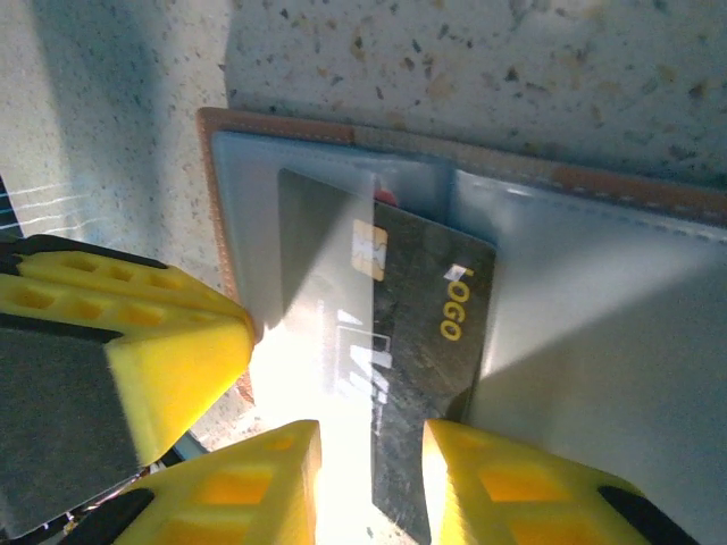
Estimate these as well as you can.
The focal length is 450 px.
The distance from the camera to the spot at (68, 412) is 4 in.
Taking depth into account, the spot at (454, 486) and the spot at (126, 169) are 8 in apart.
The spot at (235, 241) lies at roughly 5 in from the camera.
The depth of the spot at (145, 409) is 4 in.
Looking at the spot at (177, 478) and the spot at (57, 80), the one further back is the spot at (57, 80).
distance from the spot at (68, 412) to the spot at (177, 478) is roughly 2 in
Between the spot at (454, 486) and the spot at (126, 169), the one more in the foreground is the spot at (454, 486).
The Euclidean distance from the spot at (235, 241) to the spot at (145, 409) measures 2 in.
